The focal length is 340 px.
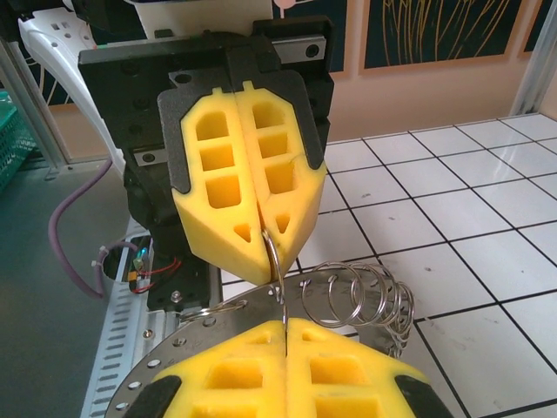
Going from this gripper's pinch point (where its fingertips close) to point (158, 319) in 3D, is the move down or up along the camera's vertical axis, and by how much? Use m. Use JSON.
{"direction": "down", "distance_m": 0.084}

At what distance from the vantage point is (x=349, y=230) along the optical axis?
0.480 metres

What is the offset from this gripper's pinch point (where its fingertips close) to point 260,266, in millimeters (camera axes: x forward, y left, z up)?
(11, 7, 18)

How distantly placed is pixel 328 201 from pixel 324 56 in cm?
38.6

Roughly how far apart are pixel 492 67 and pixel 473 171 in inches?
12.45

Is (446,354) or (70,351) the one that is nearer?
(446,354)

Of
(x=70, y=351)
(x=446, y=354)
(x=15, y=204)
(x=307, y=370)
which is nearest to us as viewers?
(x=307, y=370)

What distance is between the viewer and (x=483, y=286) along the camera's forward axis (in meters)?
0.394

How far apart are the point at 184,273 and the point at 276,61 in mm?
340

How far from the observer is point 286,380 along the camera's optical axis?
6.2cm

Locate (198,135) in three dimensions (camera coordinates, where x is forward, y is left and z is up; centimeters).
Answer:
(11.6, 2.7, 2.6)

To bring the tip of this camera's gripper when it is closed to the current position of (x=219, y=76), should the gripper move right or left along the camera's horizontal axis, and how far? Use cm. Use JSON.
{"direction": "left", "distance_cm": 2.4}

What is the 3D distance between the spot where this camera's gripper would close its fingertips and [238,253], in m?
0.029

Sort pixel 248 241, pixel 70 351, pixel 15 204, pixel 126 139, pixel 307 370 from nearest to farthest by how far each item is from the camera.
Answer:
pixel 307 370
pixel 248 241
pixel 126 139
pixel 70 351
pixel 15 204

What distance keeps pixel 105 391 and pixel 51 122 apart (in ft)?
1.713

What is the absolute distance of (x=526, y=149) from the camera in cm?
61.9

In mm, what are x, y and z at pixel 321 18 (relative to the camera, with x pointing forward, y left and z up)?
(149, -19, 84)

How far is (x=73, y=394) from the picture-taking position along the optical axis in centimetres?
32.4

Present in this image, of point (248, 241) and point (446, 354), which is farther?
point (446, 354)

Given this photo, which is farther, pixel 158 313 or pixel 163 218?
pixel 158 313

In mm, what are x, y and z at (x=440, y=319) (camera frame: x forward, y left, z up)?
(364, -173, -114)

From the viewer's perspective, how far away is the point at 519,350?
33.2 centimetres

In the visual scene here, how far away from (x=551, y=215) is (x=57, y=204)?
0.760 m

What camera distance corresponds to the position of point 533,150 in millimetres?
615

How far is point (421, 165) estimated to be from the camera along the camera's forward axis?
599 mm

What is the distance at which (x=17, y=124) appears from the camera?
0.650m

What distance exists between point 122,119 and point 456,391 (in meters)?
0.343
